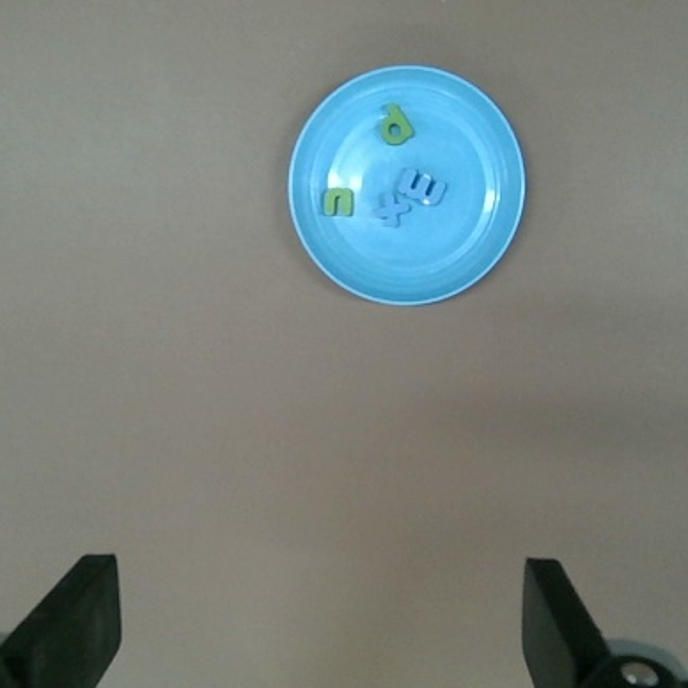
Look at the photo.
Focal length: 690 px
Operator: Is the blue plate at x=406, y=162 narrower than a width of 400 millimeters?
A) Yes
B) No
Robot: A
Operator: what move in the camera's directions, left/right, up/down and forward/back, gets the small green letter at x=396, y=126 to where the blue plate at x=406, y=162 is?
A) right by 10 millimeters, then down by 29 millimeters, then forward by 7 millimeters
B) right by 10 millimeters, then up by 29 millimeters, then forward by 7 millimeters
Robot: A
